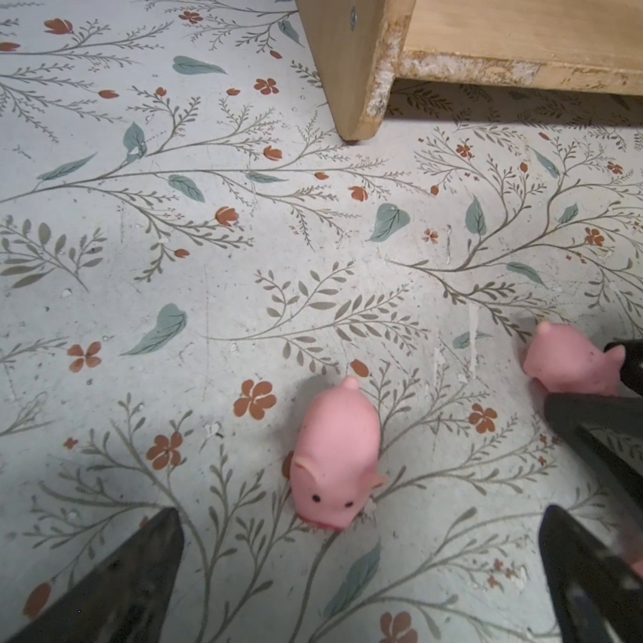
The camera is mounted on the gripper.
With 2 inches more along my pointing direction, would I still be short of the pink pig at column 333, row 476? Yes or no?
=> no
